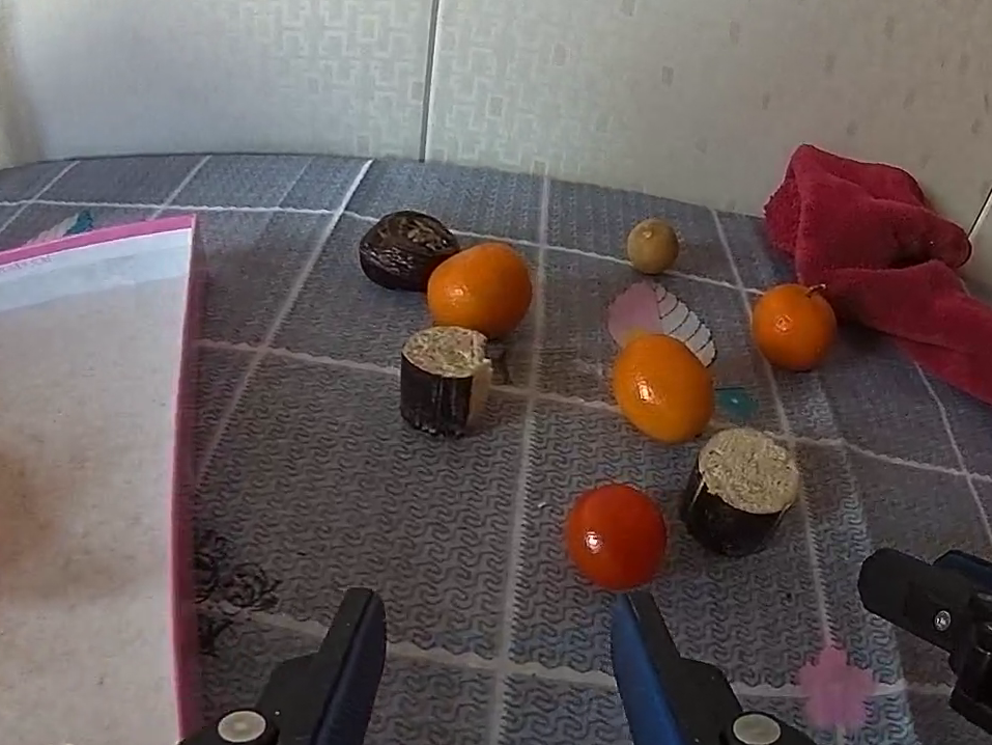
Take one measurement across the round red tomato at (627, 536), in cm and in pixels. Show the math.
Physical size ≈ 2.9 cm
Opposite edges: (564, 536), (665, 536)
Size in the image = 665 − 564 = 101 px
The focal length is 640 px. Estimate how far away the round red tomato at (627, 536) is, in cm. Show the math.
Depth = focal length × physical size ÷ size in the image = 640 × 2.9 ÷ 101 = 18.4 cm
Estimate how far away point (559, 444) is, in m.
0.218
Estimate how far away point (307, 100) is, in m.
0.329
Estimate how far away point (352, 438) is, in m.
0.208
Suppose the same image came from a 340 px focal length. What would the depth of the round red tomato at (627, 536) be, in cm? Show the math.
Depth = focal length × physical size ÷ size in the image = 340 × 2.9 ÷ 101 = 9.8 cm
